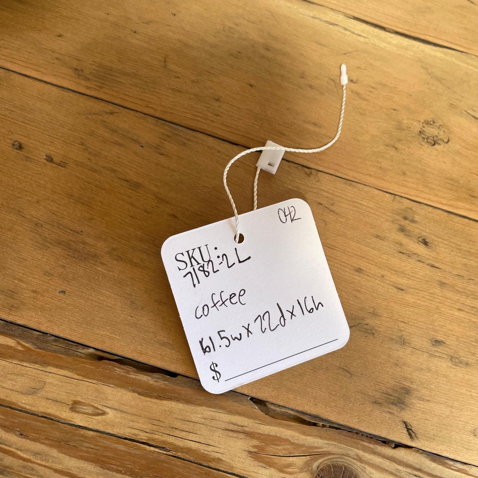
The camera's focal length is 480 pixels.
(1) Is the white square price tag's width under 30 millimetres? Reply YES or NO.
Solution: NO
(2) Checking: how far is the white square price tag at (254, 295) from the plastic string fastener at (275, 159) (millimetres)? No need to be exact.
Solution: 47
